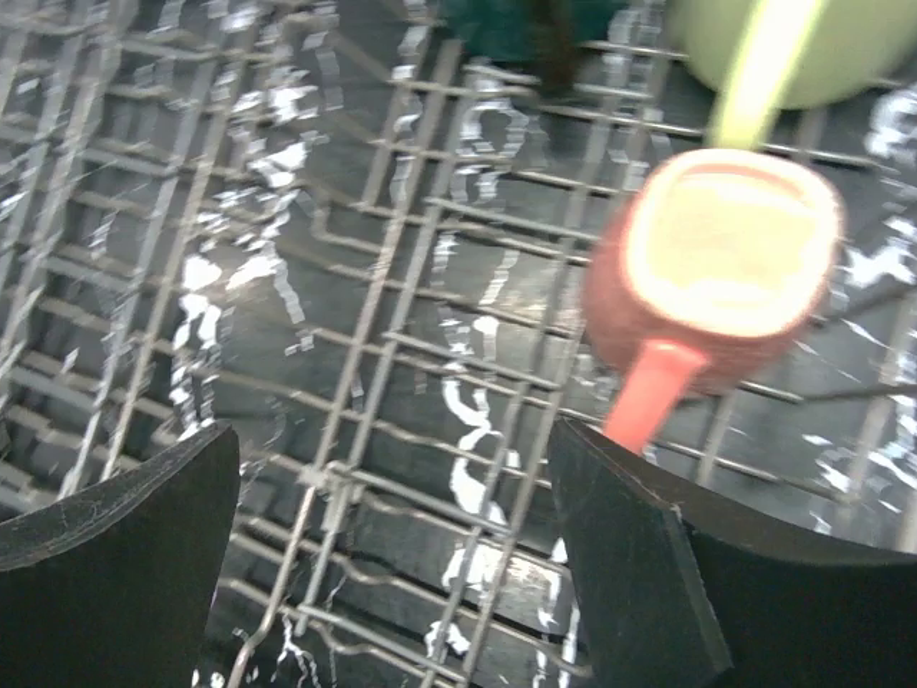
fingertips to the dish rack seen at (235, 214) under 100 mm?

No.

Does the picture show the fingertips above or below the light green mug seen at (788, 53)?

Below.

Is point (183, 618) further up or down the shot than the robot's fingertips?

Down.

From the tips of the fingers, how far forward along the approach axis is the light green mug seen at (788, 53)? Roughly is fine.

8 cm.

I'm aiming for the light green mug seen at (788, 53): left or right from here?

Right.

